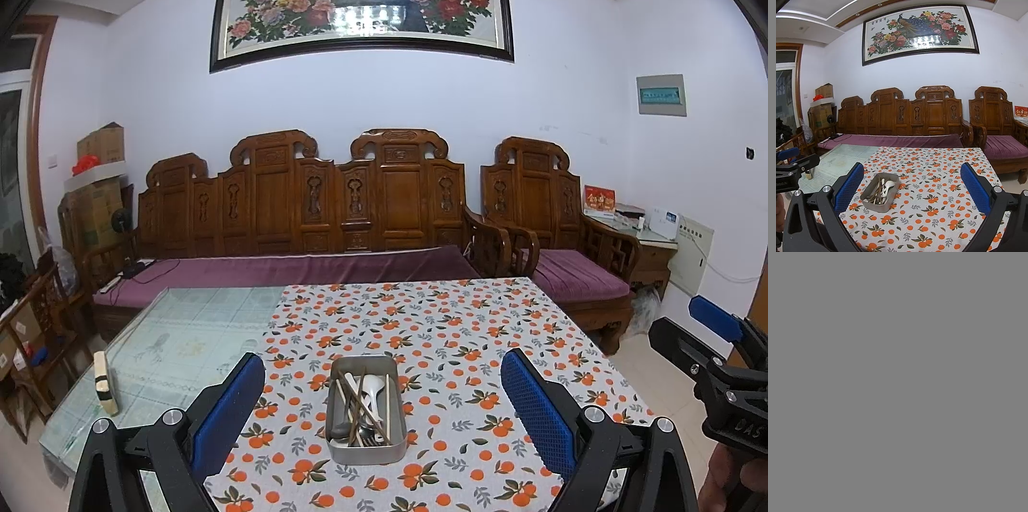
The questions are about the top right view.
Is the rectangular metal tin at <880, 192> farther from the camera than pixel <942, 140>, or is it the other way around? Pixel <942, 140>, by depth.
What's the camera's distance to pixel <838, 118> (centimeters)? It's about 206.2 centimeters away.
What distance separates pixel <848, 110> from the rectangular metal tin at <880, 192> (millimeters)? They're about 1808 millimeters apart.
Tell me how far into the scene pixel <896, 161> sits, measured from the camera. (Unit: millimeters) Pixel <896, 161> sits about 773 millimeters away.
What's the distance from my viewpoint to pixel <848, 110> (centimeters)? It's roughly 197.8 centimeters from the lens.
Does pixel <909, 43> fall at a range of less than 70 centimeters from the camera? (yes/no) no
